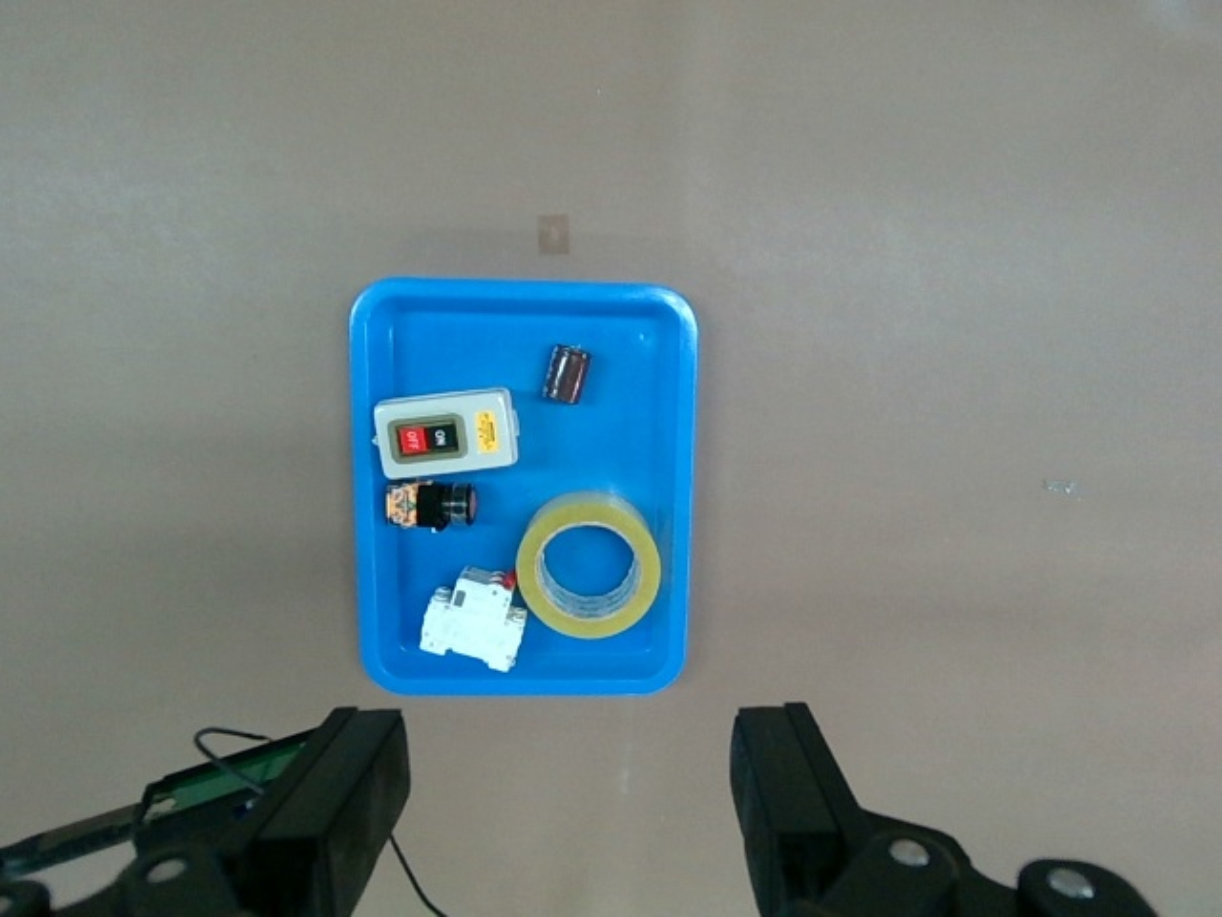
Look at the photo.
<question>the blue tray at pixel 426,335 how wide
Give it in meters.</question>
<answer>I'd say 0.264 m.</answer>
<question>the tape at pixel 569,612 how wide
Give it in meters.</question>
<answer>I'd say 0.111 m.</answer>
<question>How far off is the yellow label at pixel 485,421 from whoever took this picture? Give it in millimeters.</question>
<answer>Roughly 546 mm from the viewpoint.</answer>
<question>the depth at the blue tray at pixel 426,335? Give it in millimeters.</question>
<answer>The blue tray at pixel 426,335 sits about 581 mm away.</answer>
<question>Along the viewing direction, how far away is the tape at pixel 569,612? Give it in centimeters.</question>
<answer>About 58.5 cm.</answer>
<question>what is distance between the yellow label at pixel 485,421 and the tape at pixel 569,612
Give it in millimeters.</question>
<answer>I get 165 mm.</answer>
